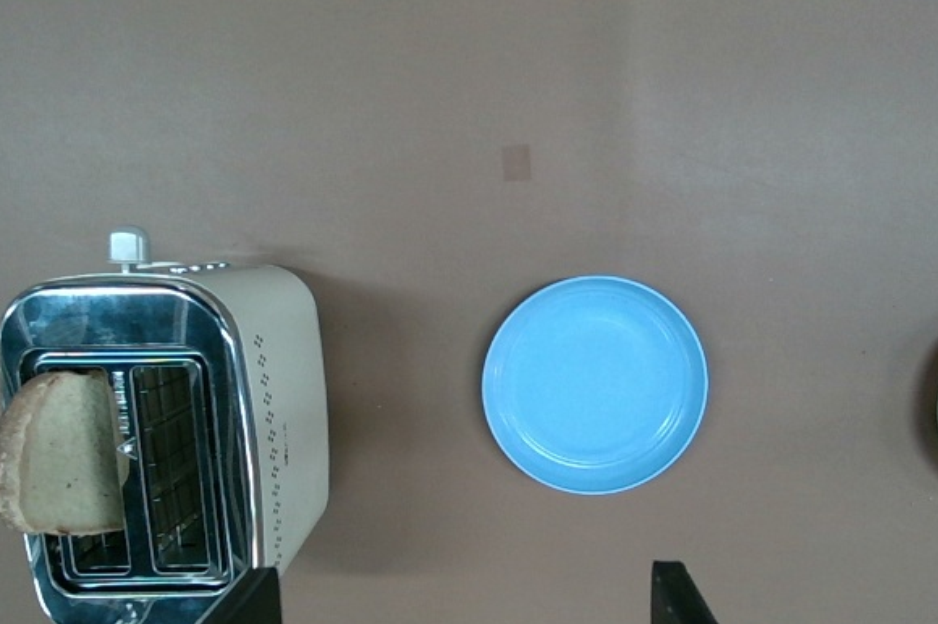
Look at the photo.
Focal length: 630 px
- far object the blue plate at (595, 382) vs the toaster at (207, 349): blue plate
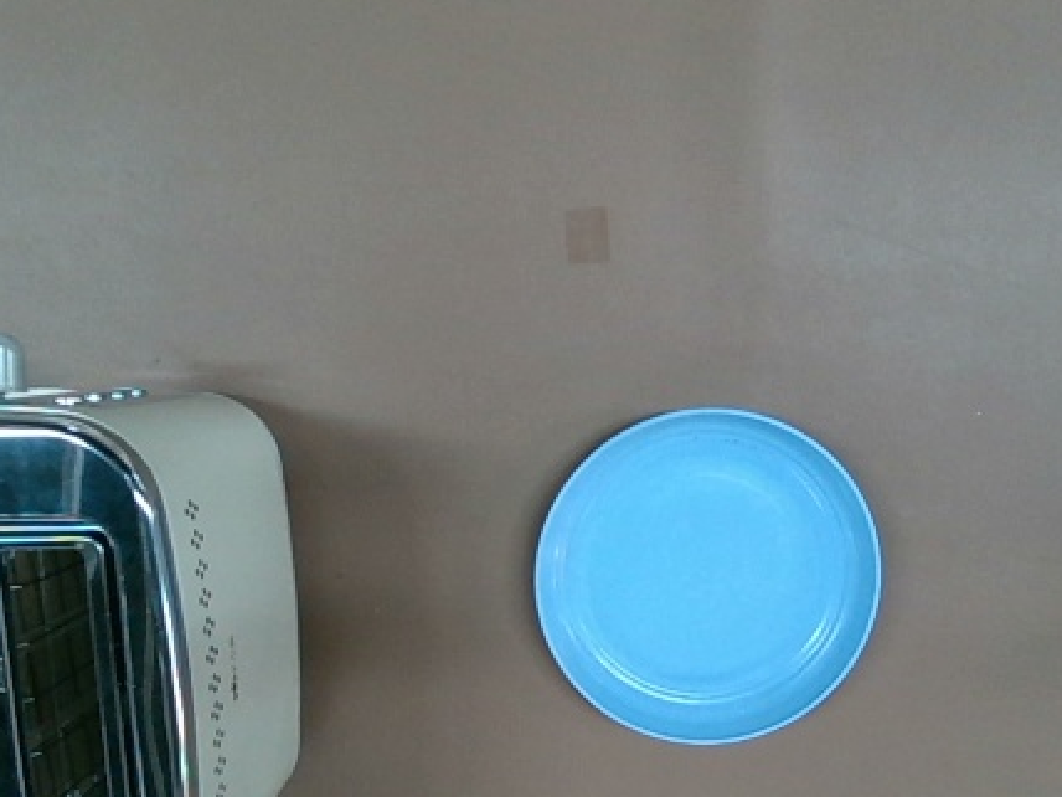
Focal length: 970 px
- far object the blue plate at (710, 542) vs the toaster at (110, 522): blue plate
